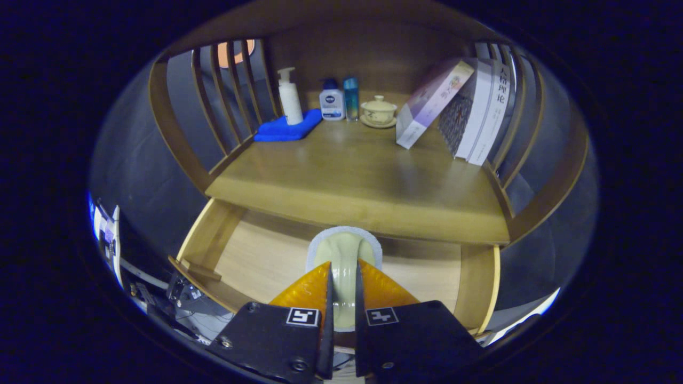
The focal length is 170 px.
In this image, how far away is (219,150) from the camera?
0.277 m

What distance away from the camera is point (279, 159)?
304 millimetres

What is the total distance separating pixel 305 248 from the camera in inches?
11.33

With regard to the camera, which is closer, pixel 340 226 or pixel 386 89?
pixel 340 226

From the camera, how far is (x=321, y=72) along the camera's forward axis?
1.059 ft

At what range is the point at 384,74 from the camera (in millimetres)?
300

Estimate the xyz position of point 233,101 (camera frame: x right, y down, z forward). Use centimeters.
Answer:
(-25.5, -24.3, 26.6)

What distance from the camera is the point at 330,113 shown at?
1.292ft

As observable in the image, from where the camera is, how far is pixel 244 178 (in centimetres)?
27.2

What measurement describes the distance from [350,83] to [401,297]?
428 mm

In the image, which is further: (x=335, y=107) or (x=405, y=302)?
(x=335, y=107)

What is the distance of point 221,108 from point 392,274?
48.8 centimetres

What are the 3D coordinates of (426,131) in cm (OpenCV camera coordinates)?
(19.6, -17.6, 36.0)

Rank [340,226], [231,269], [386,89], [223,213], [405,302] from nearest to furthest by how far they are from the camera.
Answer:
[405,302] → [340,226] → [231,269] → [223,213] → [386,89]

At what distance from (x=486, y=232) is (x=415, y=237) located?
0.112 metres

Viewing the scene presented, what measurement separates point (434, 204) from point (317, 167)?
0.192 metres

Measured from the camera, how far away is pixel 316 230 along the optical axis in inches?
12.43

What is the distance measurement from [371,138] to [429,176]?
15.8 cm

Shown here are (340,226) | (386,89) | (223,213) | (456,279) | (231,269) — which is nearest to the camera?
(340,226)

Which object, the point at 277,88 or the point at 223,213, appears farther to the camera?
the point at 277,88

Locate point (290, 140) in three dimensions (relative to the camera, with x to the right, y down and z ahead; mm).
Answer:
(-124, -137, 350)

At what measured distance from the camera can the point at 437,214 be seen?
0.654 ft

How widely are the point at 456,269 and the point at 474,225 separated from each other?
12.2 cm
